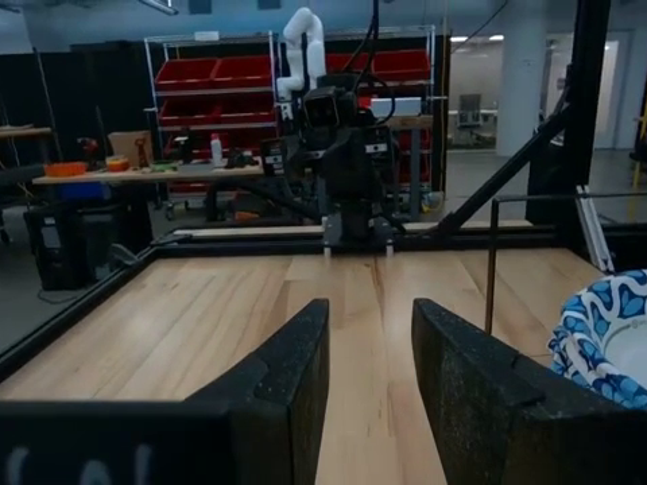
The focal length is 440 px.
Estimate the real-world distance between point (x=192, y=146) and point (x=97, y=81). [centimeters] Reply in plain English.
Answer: Point (x=192, y=146) and point (x=97, y=81) are 122.9 cm apart.
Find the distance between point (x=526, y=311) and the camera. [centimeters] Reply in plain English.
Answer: Point (x=526, y=311) lies at roughly 52.7 cm from the camera.
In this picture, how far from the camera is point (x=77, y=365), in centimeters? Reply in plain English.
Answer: From the lens, point (x=77, y=365) is about 46.7 cm away.
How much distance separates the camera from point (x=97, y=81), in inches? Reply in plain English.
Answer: Point (x=97, y=81) has a depth from the camera of 154.2 in.
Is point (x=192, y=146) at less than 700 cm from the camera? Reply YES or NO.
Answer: YES
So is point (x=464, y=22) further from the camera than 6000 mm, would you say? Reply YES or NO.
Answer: NO
